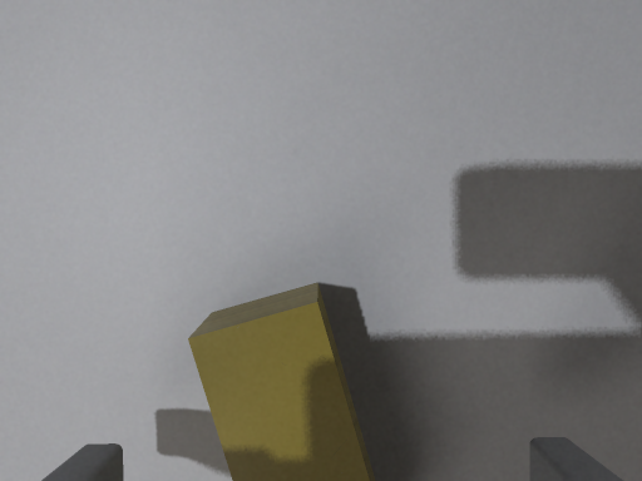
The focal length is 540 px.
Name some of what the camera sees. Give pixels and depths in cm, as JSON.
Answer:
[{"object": "block", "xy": [280, 391], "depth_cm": 11.1}]

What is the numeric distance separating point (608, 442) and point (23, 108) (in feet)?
0.55

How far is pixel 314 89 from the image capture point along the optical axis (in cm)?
13.0

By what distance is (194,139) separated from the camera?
13.1 centimetres

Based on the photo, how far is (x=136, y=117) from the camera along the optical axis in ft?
0.43

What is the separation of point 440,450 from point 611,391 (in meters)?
0.05

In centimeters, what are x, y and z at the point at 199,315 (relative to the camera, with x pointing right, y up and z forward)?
(-3.0, -1.9, 13.4)

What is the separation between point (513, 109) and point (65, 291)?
119 mm

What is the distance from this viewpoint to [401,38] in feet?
0.42

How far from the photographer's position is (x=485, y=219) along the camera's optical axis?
0.13 meters

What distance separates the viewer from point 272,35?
0.13m

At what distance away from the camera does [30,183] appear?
13.1 cm

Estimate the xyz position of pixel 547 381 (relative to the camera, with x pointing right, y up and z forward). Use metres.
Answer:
(0.057, -0.036, 0.136)

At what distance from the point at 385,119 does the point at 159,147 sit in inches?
2.18

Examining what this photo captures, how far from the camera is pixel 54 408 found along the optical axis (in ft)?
0.45
